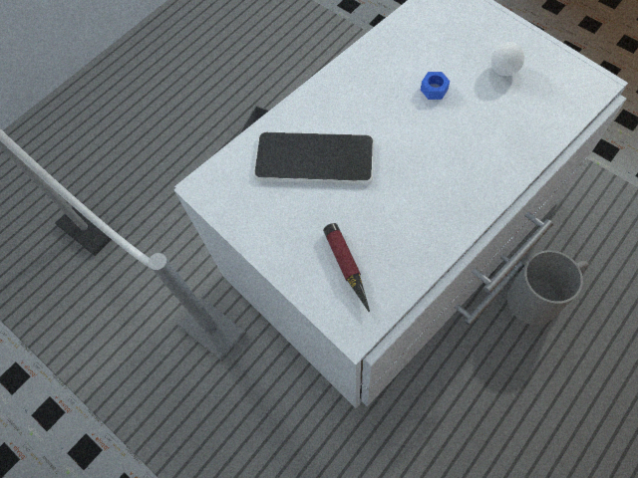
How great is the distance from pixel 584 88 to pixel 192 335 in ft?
2.216

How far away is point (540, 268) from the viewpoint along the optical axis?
2.930 ft

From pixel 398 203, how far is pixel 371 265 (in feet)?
0.285

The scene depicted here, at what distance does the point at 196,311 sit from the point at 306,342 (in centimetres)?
16.8

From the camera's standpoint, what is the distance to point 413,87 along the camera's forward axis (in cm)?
75.6

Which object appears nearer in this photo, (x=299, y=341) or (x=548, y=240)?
(x=299, y=341)

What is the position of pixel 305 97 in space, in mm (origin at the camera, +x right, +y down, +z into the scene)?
(-17, -189, 759)

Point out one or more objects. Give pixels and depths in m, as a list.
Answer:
- nut (436, 80): 0.749 m
- ball (507, 59): 0.720 m
- mug (547, 282): 0.921 m
- phone (314, 158): 0.706 m

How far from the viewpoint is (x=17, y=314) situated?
96.3 cm

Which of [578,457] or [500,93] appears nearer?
[500,93]

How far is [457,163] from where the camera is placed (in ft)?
2.299

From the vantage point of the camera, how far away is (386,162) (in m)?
0.707

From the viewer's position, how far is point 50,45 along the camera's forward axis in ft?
3.613

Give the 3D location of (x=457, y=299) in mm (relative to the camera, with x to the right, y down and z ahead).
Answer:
(196, 86, 803)

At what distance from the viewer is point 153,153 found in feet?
3.562

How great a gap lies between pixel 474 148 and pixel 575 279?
285mm

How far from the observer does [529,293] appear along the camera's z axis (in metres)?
0.822
